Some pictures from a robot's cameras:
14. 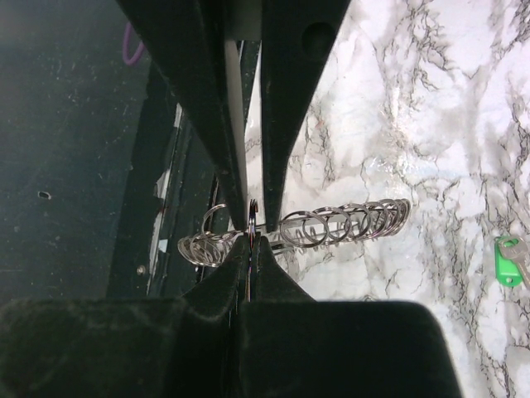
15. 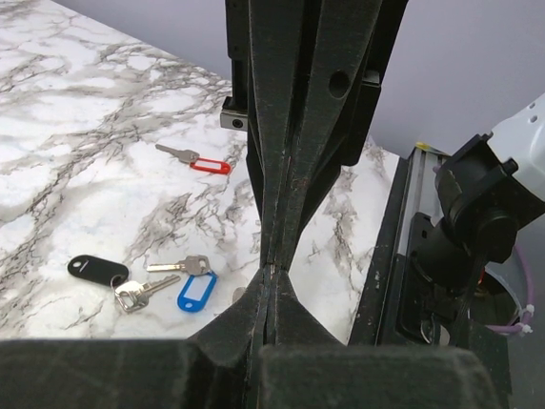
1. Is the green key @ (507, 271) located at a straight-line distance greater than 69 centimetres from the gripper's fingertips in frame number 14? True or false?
False
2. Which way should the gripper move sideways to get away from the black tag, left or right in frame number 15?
Right
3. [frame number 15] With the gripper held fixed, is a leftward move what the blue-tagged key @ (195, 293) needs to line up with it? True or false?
False
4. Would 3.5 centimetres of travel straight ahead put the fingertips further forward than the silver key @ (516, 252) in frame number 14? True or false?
False
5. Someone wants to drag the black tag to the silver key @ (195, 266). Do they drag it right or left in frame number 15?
Right
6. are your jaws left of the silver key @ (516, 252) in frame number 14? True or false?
True
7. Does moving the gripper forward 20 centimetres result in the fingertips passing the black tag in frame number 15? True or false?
True
